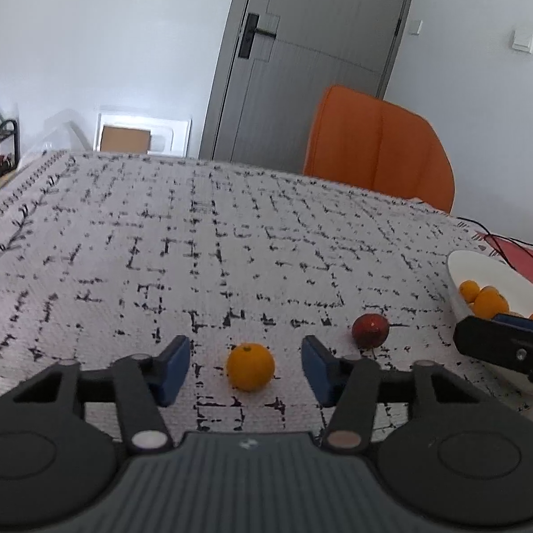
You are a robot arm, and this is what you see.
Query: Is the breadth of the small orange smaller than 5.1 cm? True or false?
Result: True.
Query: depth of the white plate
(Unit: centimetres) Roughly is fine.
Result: 31
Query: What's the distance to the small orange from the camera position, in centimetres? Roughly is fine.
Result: 16
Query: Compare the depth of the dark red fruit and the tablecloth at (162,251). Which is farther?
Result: tablecloth
